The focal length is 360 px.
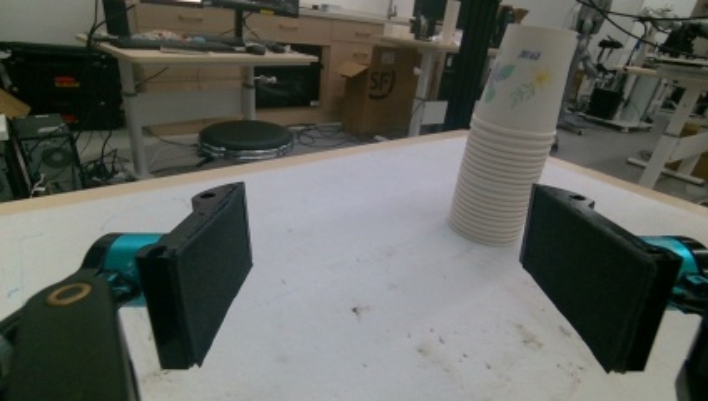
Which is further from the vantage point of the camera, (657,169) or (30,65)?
(657,169)

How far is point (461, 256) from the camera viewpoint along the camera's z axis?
0.32m

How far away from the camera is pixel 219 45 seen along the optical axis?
1.49 meters

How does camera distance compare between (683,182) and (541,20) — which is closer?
(683,182)

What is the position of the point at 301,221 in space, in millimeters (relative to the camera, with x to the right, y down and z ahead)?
(-50, 20, 345)

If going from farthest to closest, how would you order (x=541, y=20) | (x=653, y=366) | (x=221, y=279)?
(x=541, y=20) → (x=653, y=366) → (x=221, y=279)

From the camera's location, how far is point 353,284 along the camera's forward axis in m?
0.27

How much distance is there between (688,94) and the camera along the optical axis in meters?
2.04

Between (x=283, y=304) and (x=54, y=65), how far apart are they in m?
2.66

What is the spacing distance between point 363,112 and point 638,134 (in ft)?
10.99

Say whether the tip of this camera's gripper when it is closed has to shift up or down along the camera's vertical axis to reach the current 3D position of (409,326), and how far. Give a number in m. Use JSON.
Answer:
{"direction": "down", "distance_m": 0.076}

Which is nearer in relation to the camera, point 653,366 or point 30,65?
point 653,366

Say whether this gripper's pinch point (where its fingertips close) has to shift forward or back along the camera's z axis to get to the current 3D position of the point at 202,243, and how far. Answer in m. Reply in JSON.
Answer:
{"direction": "back", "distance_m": 0.038}

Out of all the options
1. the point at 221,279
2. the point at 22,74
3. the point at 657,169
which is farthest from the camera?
the point at 657,169

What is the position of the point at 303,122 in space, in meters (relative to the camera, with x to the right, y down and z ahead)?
(-0.405, -0.614, 2.877)

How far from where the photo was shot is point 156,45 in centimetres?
136.6

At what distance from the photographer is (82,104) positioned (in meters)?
2.24

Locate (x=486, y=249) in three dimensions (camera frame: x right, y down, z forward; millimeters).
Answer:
(123, 46, 335)

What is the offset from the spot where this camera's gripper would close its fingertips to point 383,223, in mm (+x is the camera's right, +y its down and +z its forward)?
(19, 15, 246)

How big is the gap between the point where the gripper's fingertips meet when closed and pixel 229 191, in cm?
4.7

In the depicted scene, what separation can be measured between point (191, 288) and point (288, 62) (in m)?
1.59

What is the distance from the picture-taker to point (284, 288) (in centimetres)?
25.9

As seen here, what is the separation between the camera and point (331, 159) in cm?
50.4

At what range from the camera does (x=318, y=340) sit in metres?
0.22

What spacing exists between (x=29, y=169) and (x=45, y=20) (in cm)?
135.8

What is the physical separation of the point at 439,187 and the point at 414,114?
1.98m
